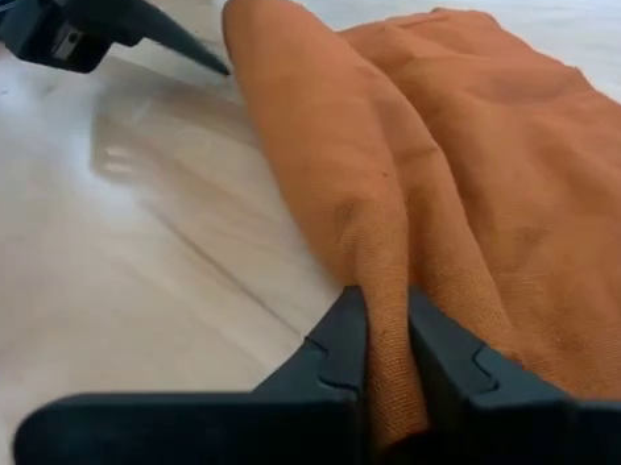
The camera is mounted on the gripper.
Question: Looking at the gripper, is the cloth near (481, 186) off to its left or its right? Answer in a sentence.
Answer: To center on the cloth, the arm must translate right.

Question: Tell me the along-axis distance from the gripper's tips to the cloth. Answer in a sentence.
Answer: Depth-wise, along the approach, the cloth lies in front of the fingers by 0.040 m.

